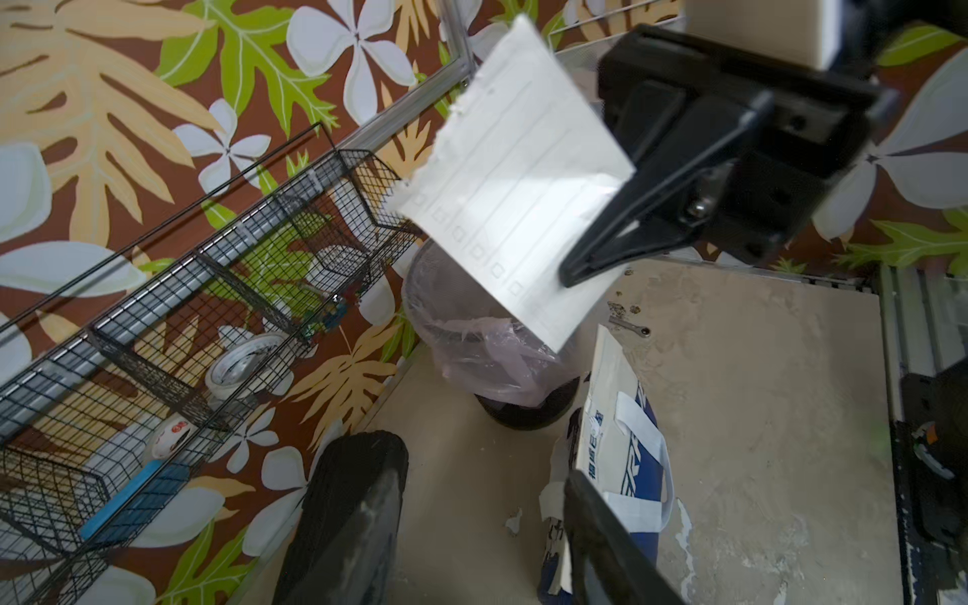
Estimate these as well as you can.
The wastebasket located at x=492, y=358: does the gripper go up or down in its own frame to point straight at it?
Shift down.
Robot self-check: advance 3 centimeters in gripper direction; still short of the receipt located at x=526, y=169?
Yes.
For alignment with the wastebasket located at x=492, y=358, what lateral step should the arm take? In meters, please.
My estimate is 0.011 meters right.
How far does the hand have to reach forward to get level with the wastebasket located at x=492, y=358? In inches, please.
9.3 inches or so.
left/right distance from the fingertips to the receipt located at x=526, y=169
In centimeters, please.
Around 1.6 centimeters right.
